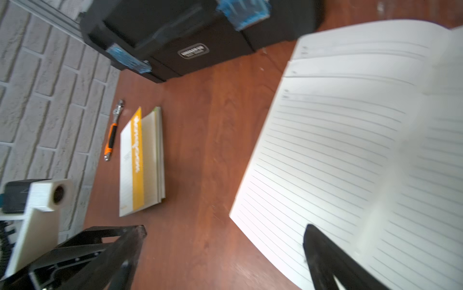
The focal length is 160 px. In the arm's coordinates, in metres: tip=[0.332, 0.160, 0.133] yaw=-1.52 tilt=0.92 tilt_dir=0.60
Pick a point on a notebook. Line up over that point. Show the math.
Notebook: pixel (142, 186)
Spot straight below the gripper: (283, 213)
Error right in the image: about -0.283 m
Error up in the image: about 0.031 m
Image right, in the arm's axes = (cos(yaw), sin(yaw)) = (cos(-1.52), sin(-1.52)) = (0.051, -0.999)
Image up, in the arm's axes = (-sin(yaw), cos(yaw)) = (0.999, 0.051)
Move = error right * image right + error up * image up = -0.283 * (0.051, -0.999) + 0.031 * (0.999, 0.051) = (0.017, 0.284) m
New position = tip + move = (0.332, 0.160) + (0.017, 0.284) = (0.349, 0.444) m
Length of the move = sqrt(0.017^2 + 0.284^2) = 0.285 m
Lined up before the move (within 0.02 m)? 0.285 >= 0.02, so no
